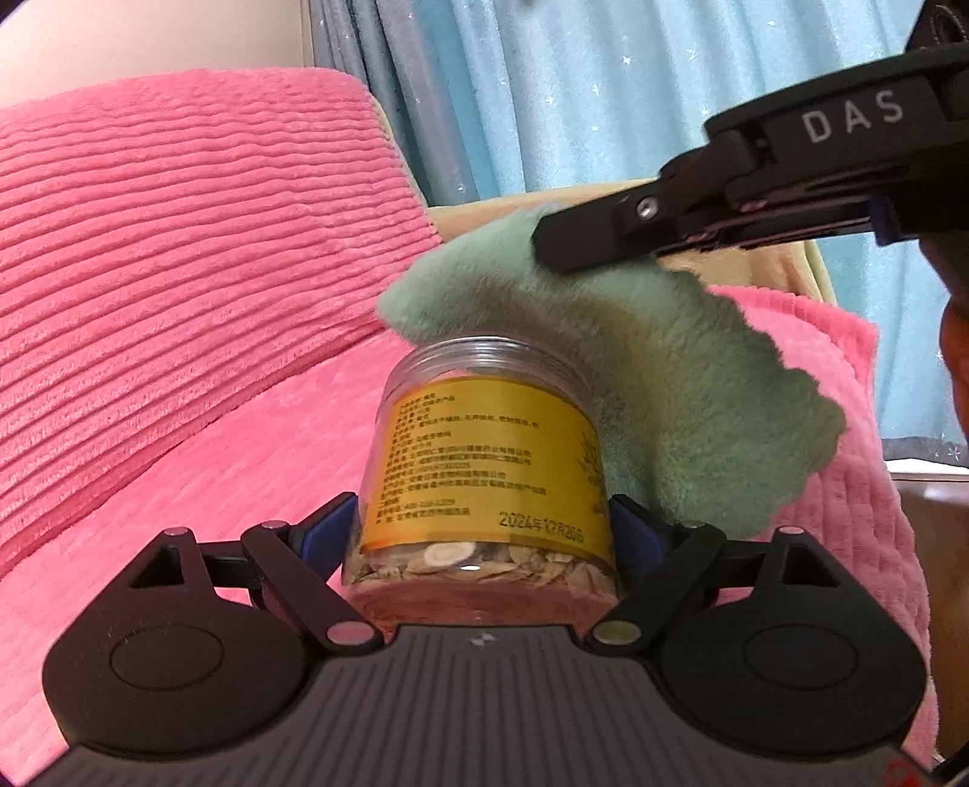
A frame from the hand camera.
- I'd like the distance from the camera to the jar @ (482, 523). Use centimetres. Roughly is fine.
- ~9 cm
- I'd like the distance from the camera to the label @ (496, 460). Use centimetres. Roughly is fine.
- ~10 cm
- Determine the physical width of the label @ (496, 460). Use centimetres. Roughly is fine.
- ~6 cm
